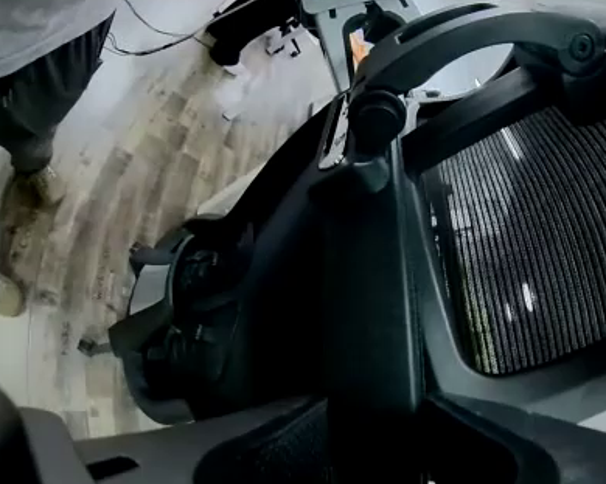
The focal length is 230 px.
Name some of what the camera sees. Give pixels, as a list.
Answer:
- headrest (574, 235)

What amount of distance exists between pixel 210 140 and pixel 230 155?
184 mm

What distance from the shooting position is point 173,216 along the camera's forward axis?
130.2 cm

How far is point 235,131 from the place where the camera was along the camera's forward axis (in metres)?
1.83

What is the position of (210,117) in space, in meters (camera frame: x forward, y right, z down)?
(1.655, -0.689, -0.888)

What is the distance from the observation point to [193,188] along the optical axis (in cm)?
144.4

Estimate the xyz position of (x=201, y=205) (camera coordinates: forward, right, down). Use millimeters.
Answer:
(1410, -598, -217)

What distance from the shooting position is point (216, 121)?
5.557ft

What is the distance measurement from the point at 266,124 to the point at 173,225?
1.36m

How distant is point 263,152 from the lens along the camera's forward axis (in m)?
2.05

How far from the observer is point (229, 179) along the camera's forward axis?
1.69m

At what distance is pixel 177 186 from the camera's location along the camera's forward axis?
136.4 centimetres

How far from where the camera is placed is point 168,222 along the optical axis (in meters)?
1.27
